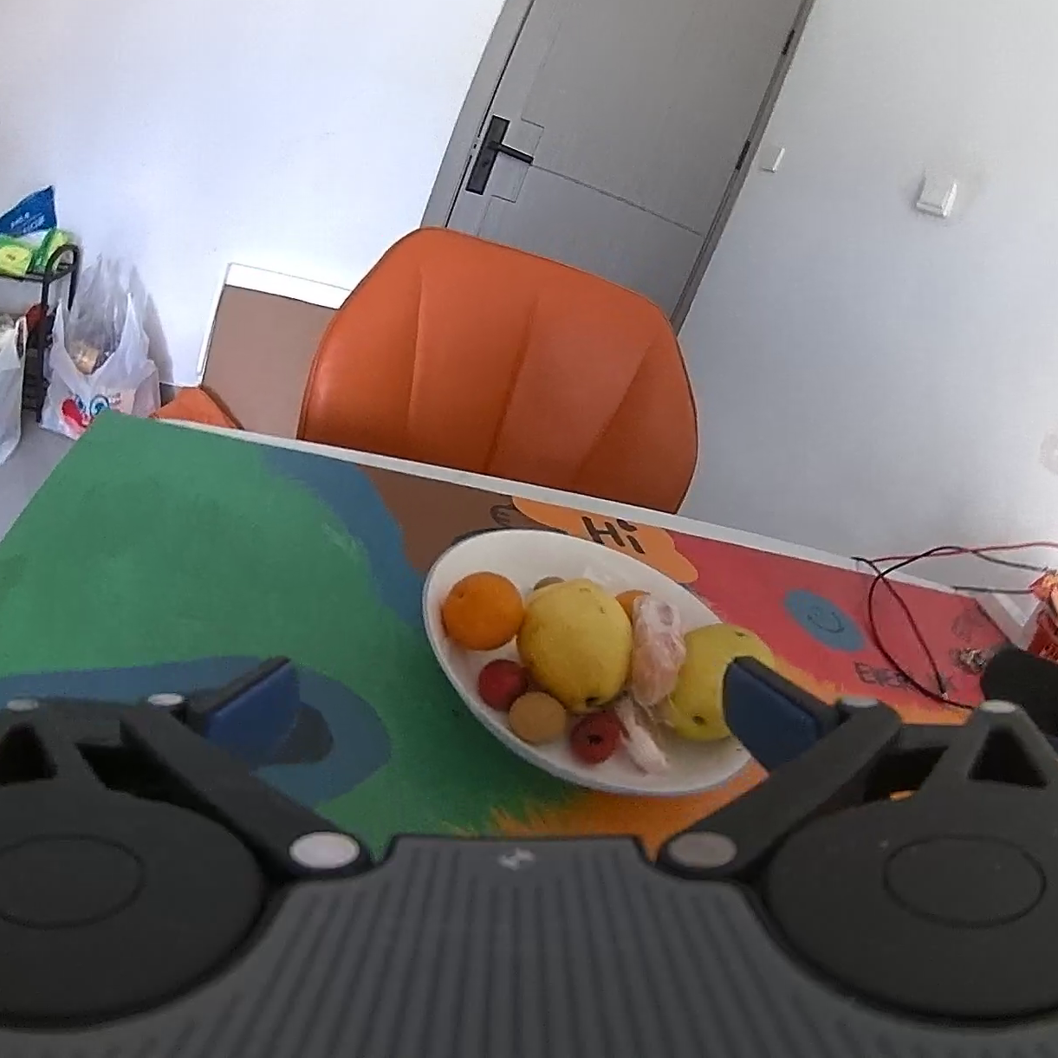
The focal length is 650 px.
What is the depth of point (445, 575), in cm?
34.5
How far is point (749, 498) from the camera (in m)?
1.52
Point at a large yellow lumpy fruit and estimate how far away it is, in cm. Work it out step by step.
Position in the image: (576, 633)
Edge pixels: (539, 590), (616, 695)
Span in pixels = √((616 − 539)² + (695 − 590)²) = 130 px
Physical span ≈ 6.7 cm
Distance = focal length × physical span ÷ span in pixels = 650 × 6.7 ÷ 130 = 33.5 cm
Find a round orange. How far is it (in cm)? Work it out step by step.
Position in the image: (485, 610)
Edge pixels: (441, 611), (523, 611)
Span in pixels = 523 − 441 = 82 px
Physical span ≈ 4.1 cm
Distance = focal length × physical span ÷ span in pixels = 650 × 4.1 ÷ 82 = 32.5 cm
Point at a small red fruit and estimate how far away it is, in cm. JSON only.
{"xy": [504, 680], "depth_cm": 30.9}
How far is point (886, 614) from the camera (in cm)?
59.9
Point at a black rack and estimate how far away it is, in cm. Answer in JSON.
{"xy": [67, 262], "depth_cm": 138.5}
